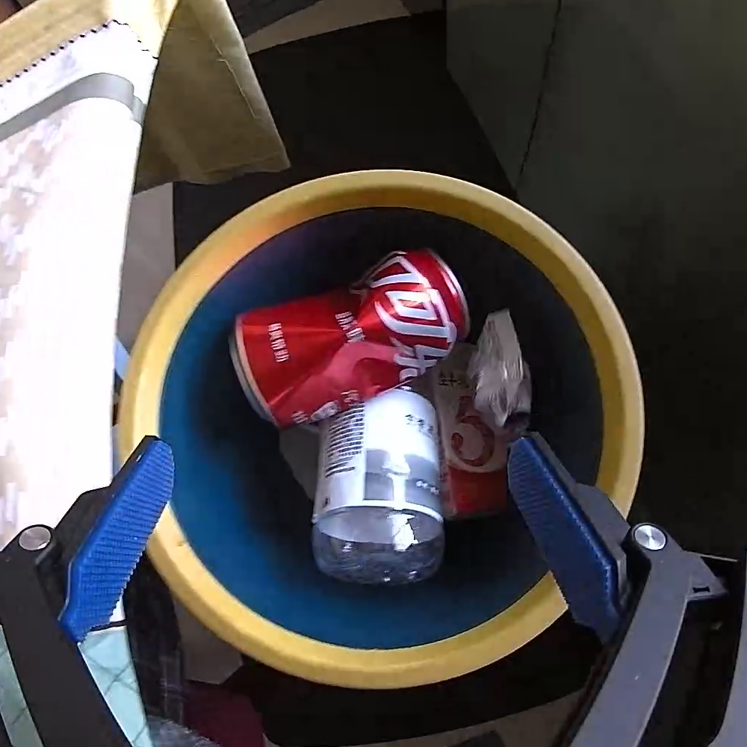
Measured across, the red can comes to 53 mm.
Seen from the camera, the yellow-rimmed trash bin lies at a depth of 206 mm.
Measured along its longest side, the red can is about 111 mm.
